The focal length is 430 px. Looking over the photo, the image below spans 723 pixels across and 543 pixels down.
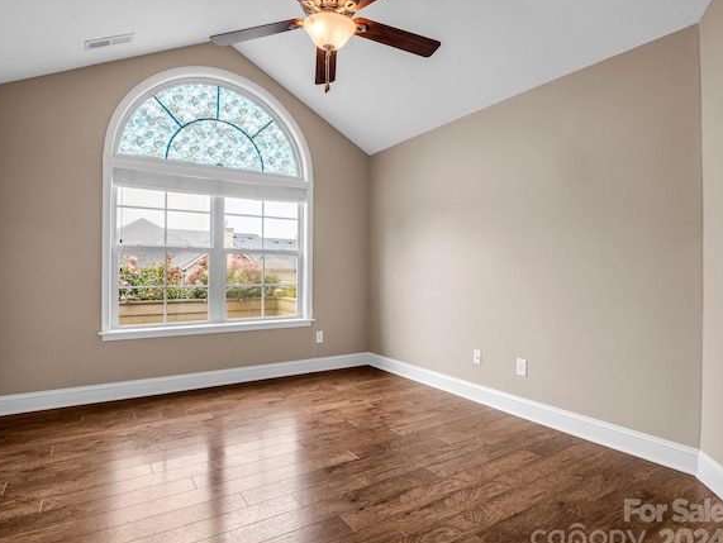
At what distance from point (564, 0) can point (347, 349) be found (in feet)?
11.9

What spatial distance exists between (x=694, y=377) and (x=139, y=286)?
13.2 feet

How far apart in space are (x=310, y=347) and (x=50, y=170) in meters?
2.78

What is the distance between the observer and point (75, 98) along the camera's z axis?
133 inches

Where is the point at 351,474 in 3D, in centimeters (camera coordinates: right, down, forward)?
(-6, 109, 233)

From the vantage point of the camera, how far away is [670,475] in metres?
2.38

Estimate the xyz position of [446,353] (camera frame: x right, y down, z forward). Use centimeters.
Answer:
(77, 75, 396)

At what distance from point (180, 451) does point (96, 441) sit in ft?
1.98

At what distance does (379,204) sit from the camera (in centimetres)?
479

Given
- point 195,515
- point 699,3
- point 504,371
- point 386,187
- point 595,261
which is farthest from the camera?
point 386,187

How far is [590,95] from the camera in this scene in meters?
2.87

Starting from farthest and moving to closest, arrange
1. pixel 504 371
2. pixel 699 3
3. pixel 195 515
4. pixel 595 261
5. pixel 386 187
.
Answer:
pixel 386 187
pixel 504 371
pixel 595 261
pixel 699 3
pixel 195 515

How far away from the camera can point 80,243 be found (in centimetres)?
341

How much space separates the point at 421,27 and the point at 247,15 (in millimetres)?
1383

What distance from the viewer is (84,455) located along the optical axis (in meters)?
2.52

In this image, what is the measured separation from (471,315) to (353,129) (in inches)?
91.4

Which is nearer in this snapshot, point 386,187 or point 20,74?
point 20,74

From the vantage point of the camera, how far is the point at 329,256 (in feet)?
15.4

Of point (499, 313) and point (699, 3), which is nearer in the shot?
point (699, 3)

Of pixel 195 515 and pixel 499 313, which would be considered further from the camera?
pixel 499 313

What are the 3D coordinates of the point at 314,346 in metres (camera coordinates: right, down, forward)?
(-0.50, 0.80, 4.61)

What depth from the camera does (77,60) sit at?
10.5 ft

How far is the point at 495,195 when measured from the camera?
351cm
